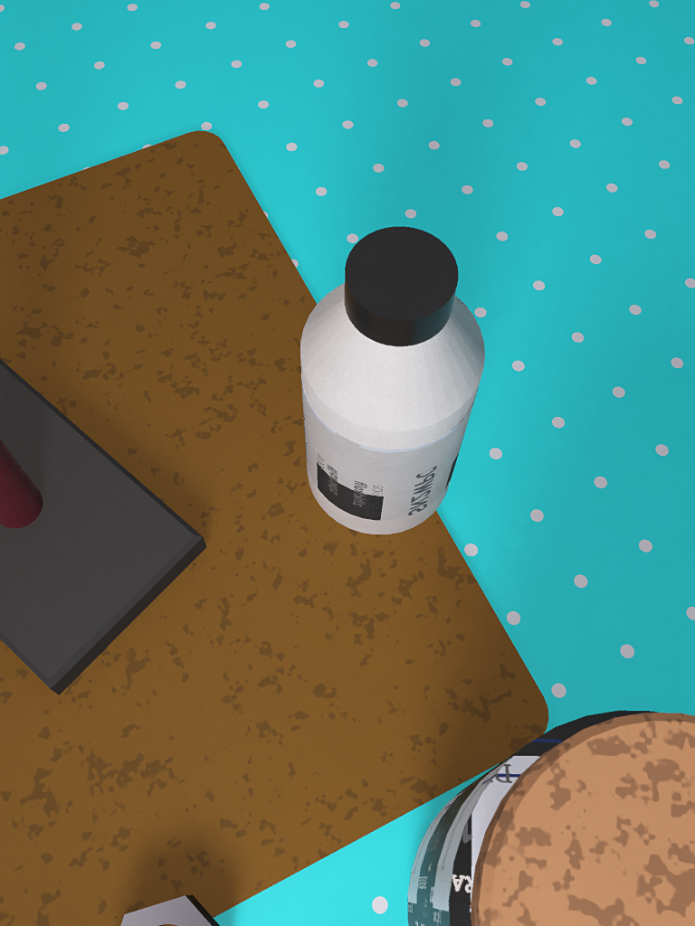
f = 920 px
The camera sees the bottle seen at 388,382 at a depth of 25.7cm.
Along the camera's viewing axis, pixel 348,4 is 46.6cm out.
The picture puts pixel 449,464 at a depth of 31.2cm.
The real-world distance between pixel 348,4 and the bottle seen at 388,382 is approximately 29.7cm.
The distance of pixel 225,42 from pixel 42,625 is about 30.1cm.
From where the picture was taken, pixel 42,625 is about 31.3cm away.
Of pixel 225,42 and pixel 680,848, the one with the larger depth is pixel 225,42.
